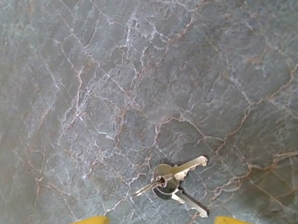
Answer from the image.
Q1. Depth to the keys at [173, 181], please. Use inches.
A1. 4.7 inches

Q2. which of the spot at pixel [160, 108] and the spot at pixel [266, 206] does the camera see from farther away
A2. the spot at pixel [160, 108]

Q3. Between the spot at pixel [56, 19] and the spot at pixel [272, 46], which is further from where the shot was taken?
A3. the spot at pixel [56, 19]

Q4. Estimate how far from the lens the spot at pixel [159, 18] is. Use inches.
A4. 4.4 inches

Q5. Please determine how far apart the spot at pixel [272, 46] and the keys at [173, 181] are. Use inches.
A5. 2.7 inches

Q6. What distance separates the spot at pixel [173, 25] from the camera? Use inches.
A6. 4.2 inches

Q7. From the camera, how far is the spot at pixel [242, 159]? Use inches.
A7. 3.8 inches

Q8. Give the 3D distance separating the spot at pixel [56, 19] and the spot at pixel [160, 108]. Use inches.
A8. 3.4 inches

